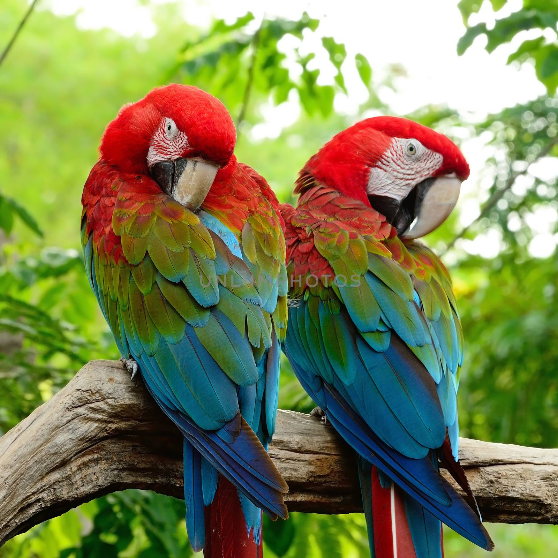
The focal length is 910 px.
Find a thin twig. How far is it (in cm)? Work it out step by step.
Location: (250, 75)
Edges: (239, 130), (264, 15)
Size in pixels = √((264 − 239)² + (130 − 15)²) = 118 px
Physical size ≈ 15.0 cm
Distance from the camera = focal length × physical size ÷ size in pixels = 910 × 15.0 ÷ 118 = 115.7 cm
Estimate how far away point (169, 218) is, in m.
0.804
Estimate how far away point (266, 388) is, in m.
0.773
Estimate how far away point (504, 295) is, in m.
1.285
